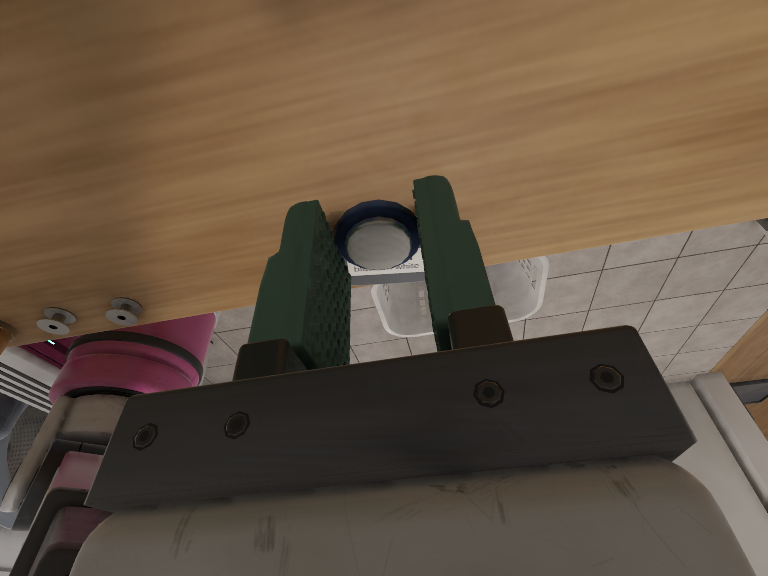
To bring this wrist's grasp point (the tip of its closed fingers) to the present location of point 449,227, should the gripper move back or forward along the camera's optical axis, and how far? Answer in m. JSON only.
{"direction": "back", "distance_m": 0.033}

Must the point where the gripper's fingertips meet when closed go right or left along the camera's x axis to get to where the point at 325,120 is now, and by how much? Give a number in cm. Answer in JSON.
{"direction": "left", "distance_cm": 2.7}

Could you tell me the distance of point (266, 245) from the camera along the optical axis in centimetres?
25.6

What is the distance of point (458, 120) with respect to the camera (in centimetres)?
19.6

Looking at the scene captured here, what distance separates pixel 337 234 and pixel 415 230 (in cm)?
2.5

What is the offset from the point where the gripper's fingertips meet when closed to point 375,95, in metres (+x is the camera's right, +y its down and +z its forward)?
(-0.002, -0.074, 0.054)

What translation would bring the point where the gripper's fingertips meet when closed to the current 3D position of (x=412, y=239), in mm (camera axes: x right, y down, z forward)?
(11, 2, -3)

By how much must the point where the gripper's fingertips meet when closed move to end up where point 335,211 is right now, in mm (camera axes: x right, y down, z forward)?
(-28, -29, 107)

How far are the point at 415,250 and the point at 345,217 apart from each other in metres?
0.027

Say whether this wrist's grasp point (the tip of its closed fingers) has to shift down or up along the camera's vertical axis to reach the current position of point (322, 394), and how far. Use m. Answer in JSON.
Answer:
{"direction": "down", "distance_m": 0.037}

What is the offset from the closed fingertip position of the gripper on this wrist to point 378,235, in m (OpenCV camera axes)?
(0.000, 0.002, -0.009)

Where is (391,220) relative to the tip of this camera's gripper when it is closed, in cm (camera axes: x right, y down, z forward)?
(0.4, -0.3, -1.1)

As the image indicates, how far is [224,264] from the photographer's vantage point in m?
0.268

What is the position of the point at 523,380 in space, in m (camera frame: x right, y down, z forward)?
(0.022, 0.015, 0.062)

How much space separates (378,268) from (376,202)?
2.5 centimetres

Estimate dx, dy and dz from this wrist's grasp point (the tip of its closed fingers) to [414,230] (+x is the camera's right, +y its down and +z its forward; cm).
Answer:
(1.2, 0.0, -0.6)

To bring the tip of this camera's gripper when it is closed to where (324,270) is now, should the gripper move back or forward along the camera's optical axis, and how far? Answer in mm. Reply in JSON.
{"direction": "back", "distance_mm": 18}

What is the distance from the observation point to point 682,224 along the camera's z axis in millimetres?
257

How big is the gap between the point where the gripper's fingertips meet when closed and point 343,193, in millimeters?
106

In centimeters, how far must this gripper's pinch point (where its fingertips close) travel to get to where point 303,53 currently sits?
9.9
